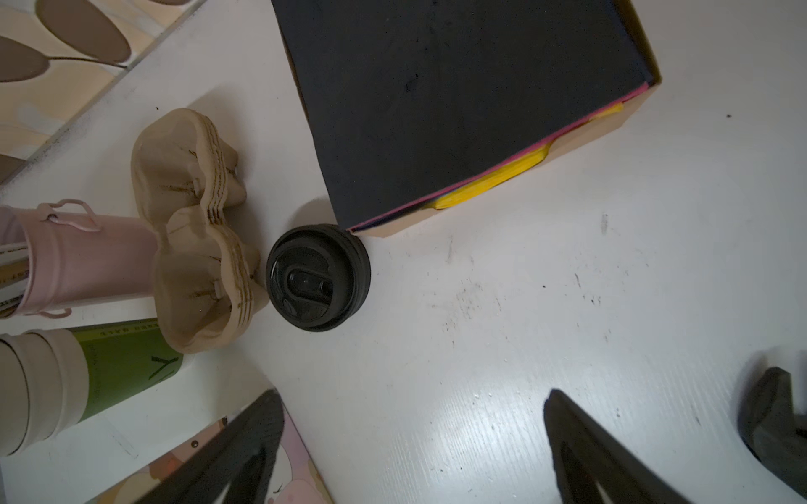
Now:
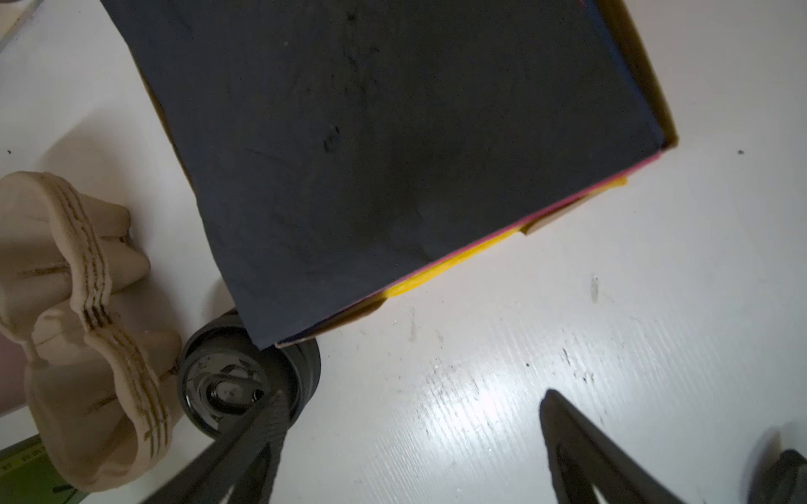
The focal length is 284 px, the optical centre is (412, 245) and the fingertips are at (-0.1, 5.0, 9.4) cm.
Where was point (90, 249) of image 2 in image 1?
[219, 166]
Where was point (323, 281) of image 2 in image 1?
[393, 183]
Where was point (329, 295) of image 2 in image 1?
[396, 194]
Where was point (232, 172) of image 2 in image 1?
[338, 103]
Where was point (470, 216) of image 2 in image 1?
[507, 137]
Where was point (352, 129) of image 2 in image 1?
[427, 76]
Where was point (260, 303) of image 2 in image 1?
[346, 195]
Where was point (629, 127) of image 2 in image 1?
[624, 67]
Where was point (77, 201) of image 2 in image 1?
[215, 132]
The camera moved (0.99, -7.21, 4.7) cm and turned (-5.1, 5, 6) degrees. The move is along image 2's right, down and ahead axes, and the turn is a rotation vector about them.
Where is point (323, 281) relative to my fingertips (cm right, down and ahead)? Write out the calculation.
In image 1: (393, 183)
Lens distortion: small
Corrected for the turn = (393, 183) rotated by (5.1, -5, -6) degrees = (359, 159)
Shift in y = 159 − 281 = -122 px
Pixels from centre = 159 − 245 = -86 px
Depth = (focal length × move down − pixels from centre × move ahead) ÷ shift = (284 × (-7.21) − (-86) × 4.7) ÷ (-122) = (-2047.64 − (-404.2)) ÷ (-122) = -1643.44 ÷ (-122) = 13.5 cm
Right of the camera = (x − centre x) × depth ÷ focal length = (323 − 412) × 13.5 ÷ 284 = -4.2 cm
Down from the camera = (y − centre y) × depth ÷ focal length = (281 − 245) × 13.5 ÷ 284 = 1.7 cm
Offset = (right, down, depth) − fingertips = (-4.2, 1.7, 13.5) − (-0.1, 5.0, 9.4) = (-4.1, -3.3, 4.1) cm
Would the fingertips close on that exact spot? no
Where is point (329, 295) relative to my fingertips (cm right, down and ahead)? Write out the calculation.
In image 1: (396, 194)
Lens distortion: small
Corrected for the turn = (396, 194) rotated by (5.1, -5, -6) degrees = (364, 170)
Shift in y = 170 − 295 = -125 px
Pixels from centre = 170 − 245 = -75 px
Depth = (focal length × move down − pixels from centre × move ahead) ÷ shift = (284 × (-7.21) − (-75) × 4.7) ÷ (-125) = (-2047.64 − (-352.5)) ÷ (-125) = -1695.14 ÷ (-125) = 13.6 cm
Right of the camera = (x − centre x) × depth ÷ focal length = (329 − 412) × 13.6 ÷ 284 = -4.0 cm
Down from the camera = (y − centre y) × depth ÷ focal length = (295 − 245) × 13.6 ÷ 284 = 2.4 cm
Offset = (right, down, depth) − fingertips = (-4.0, 2.4, 13.6) − (-0.1, 5.0, 9.4) = (-3.9, -2.6, 4.2) cm
Would the fingertips close on that exact spot? no
